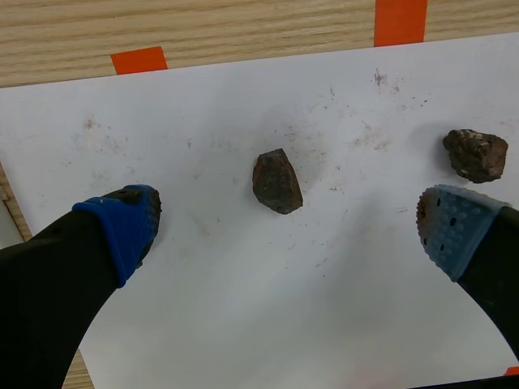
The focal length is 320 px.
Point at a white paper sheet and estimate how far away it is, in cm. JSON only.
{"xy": [244, 325], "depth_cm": 17.9}
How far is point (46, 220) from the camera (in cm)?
14.6
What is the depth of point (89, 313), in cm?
8.1
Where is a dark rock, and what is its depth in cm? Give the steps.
Pixel: (276, 181)
Edge pixels: (264, 153), (284, 214)
Span in the image = √((284 − 264)² + (214 − 153)²) = 64 px
True span ≈ 2.8 cm
Depth = focal length × true span / span in the image = 320 × 2.8 / 64 = 14.0 cm
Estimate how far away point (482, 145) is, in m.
0.125
